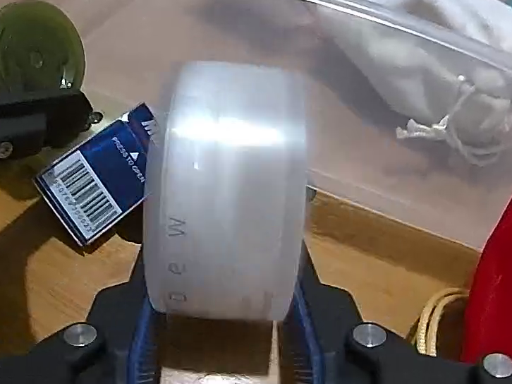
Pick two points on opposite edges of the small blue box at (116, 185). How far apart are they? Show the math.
True span ≈ 2.8 cm
Edge pixels: (86, 140), (134, 212)
Span in the image = √((134 − 86)² + (212 − 140)²) = 87 px
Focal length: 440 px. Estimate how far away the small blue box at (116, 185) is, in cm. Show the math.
Distance = focal length × true span ÷ span in the image = 440 × 2.8 ÷ 87 = 14.2 cm
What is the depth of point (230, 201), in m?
0.084
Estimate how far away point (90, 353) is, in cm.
7.0
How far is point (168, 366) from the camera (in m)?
0.106
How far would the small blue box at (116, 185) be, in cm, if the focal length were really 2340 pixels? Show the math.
Distance = focal length × true span ÷ span in the image = 2340 × 2.8 ÷ 87 = 75.3 cm
